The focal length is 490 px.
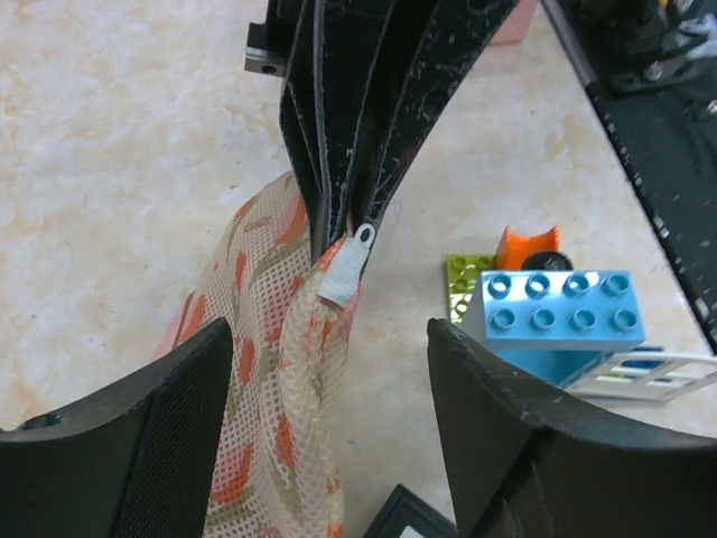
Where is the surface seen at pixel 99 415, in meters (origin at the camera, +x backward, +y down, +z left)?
(-0.074, 0.023, 0.041)

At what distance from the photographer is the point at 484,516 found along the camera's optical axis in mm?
95

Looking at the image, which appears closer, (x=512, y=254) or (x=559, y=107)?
(x=512, y=254)

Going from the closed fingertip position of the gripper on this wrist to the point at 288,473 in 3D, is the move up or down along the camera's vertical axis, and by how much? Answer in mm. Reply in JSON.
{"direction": "down", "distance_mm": 53}

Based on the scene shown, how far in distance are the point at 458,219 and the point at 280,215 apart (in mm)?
182

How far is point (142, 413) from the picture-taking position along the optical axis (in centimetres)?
7.8

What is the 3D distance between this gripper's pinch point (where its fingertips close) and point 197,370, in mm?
51

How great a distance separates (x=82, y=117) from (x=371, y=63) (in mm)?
411

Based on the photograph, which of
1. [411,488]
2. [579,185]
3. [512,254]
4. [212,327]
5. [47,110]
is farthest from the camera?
[47,110]

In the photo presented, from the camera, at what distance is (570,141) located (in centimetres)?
39.7

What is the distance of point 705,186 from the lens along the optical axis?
368mm

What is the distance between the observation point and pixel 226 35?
1.582 ft

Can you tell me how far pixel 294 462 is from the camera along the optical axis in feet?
0.551

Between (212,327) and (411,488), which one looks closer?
(212,327)

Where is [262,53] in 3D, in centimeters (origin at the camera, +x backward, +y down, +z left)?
(-19.0, -8.6, 3.8)

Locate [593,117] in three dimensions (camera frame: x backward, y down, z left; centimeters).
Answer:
(-40.8, -12.5, -19.2)

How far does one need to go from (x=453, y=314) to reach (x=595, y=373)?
0.102 m

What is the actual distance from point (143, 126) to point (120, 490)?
1.410 feet

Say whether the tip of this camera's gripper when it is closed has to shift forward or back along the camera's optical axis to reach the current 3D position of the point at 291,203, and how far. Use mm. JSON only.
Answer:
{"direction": "forward", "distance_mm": 79}

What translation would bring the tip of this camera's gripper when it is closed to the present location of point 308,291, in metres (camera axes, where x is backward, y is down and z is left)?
(-0.017, -0.011, 0.009)

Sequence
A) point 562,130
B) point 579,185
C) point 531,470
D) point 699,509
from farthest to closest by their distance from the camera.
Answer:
point 562,130
point 579,185
point 531,470
point 699,509

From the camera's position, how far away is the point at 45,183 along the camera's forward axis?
40.6cm

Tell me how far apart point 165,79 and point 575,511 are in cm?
49.9

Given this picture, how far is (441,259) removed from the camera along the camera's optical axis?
1.161 ft

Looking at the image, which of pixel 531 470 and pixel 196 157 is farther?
pixel 196 157

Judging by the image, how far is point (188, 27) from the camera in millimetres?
492

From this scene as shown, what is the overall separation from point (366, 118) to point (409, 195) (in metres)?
0.232
